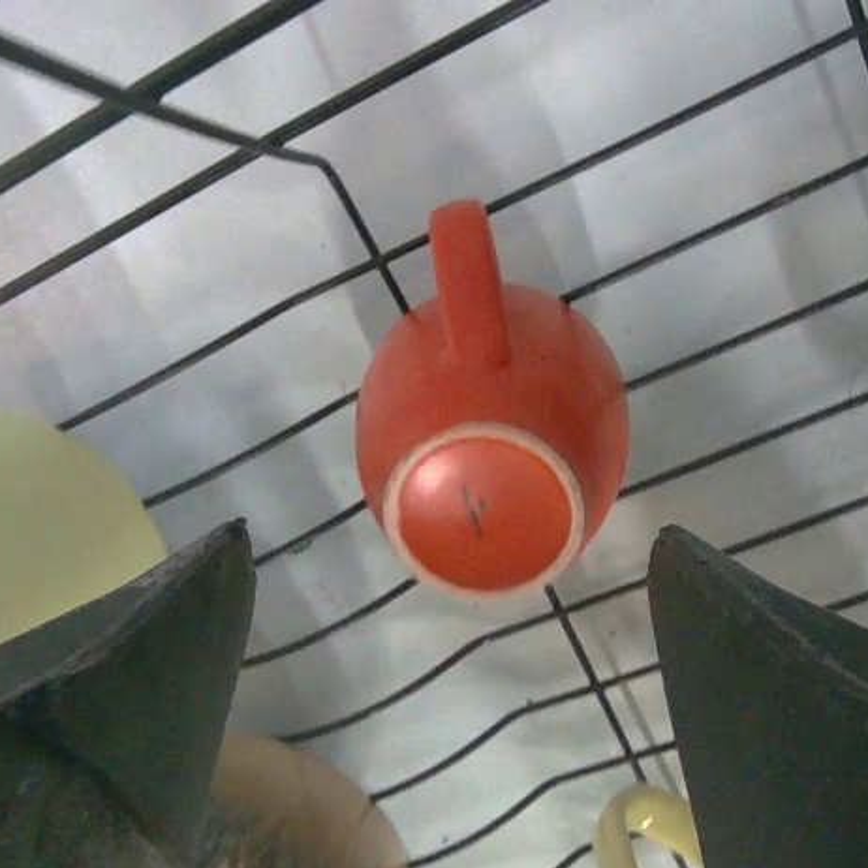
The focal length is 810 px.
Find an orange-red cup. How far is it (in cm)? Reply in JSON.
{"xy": [493, 404], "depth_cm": 14.9}
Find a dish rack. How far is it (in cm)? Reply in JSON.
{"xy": [115, 254], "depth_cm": 22.2}
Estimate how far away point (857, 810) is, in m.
0.073
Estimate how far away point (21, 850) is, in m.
0.070
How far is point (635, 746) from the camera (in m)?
0.241
